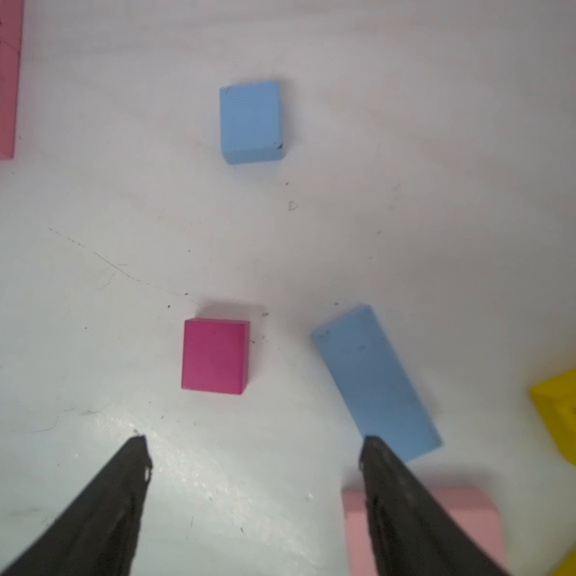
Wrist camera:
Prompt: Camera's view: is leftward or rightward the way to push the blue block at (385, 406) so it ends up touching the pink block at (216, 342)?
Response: leftward

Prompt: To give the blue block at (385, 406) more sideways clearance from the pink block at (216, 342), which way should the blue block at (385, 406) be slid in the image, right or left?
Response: right

